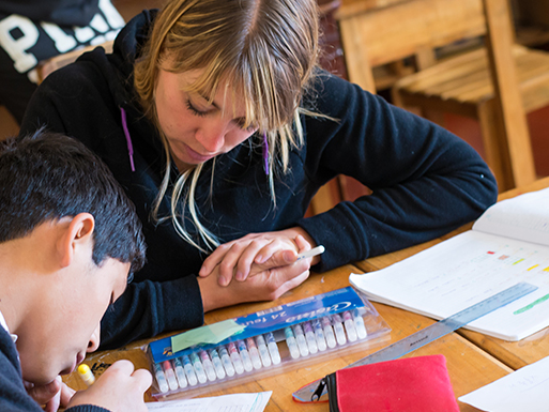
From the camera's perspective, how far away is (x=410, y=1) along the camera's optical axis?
1930mm

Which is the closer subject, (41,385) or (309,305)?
(41,385)

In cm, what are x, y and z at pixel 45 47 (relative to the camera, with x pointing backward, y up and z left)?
(-196, 43, 62)

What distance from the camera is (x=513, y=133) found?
220 cm

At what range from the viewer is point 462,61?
2790 mm

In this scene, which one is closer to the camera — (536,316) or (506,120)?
(536,316)

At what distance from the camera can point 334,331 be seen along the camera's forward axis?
900 millimetres

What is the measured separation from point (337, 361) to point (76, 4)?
4.79ft

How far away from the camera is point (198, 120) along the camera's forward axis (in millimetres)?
975

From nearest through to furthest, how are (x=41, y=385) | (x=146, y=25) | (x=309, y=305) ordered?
(x=41, y=385), (x=309, y=305), (x=146, y=25)

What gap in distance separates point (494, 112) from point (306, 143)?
48.9 inches

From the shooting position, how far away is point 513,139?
7.23ft

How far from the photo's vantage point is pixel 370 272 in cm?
107

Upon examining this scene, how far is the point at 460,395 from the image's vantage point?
76cm

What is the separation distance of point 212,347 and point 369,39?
1219mm

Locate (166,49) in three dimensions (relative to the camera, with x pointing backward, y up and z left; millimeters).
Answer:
(-972, 206, 142)

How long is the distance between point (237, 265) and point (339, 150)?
0.32 m

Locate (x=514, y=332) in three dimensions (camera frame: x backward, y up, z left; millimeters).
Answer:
(-856, -140, -265)

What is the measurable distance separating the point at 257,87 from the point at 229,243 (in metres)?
0.27

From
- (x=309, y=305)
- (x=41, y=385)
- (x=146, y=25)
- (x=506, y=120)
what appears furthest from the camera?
(x=506, y=120)

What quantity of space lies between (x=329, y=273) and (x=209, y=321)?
20cm

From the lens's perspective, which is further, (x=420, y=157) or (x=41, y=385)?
(x=420, y=157)

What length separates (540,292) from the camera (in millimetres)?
942
